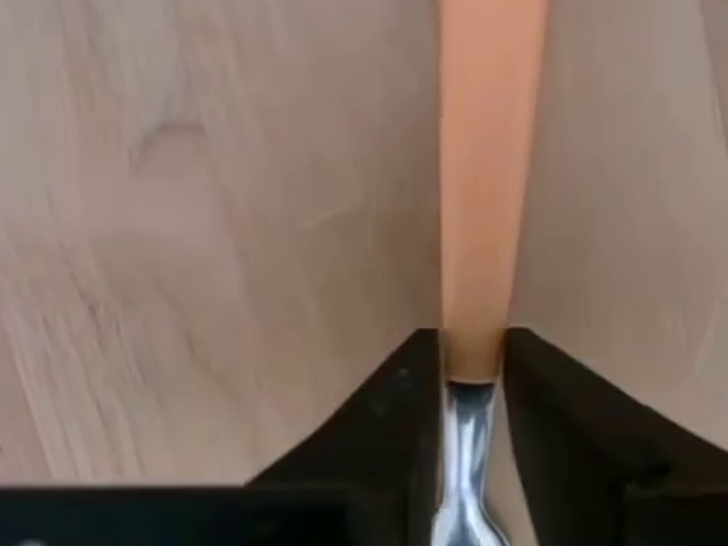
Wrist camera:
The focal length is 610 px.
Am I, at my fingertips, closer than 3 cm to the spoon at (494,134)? No.
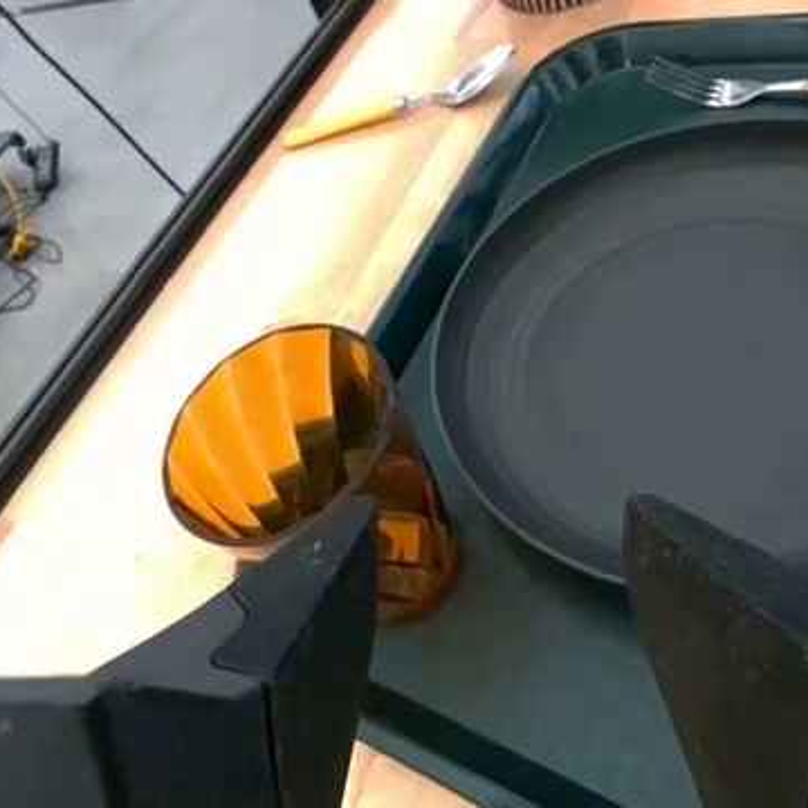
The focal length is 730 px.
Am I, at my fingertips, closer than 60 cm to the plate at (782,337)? Yes.
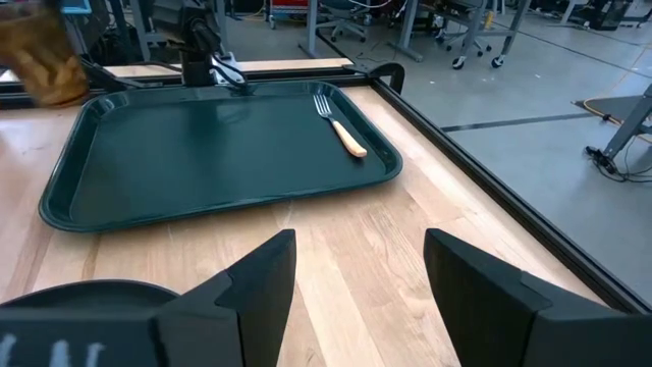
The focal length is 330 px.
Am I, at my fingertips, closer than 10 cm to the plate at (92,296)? No.
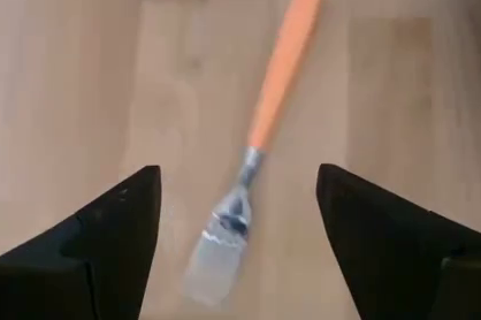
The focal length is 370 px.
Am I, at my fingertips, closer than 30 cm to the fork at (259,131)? Yes.
